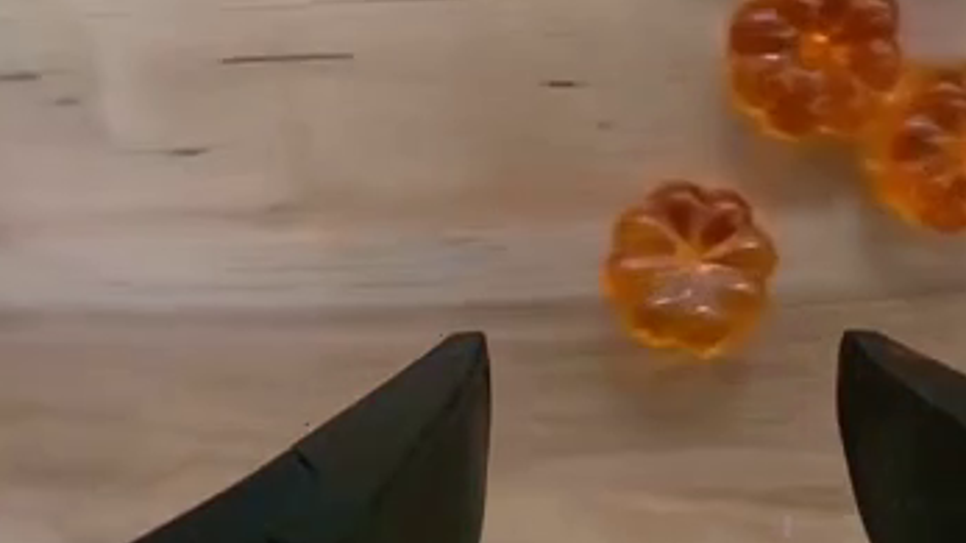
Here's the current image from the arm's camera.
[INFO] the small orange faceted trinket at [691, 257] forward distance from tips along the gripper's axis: 1.6 centimeters
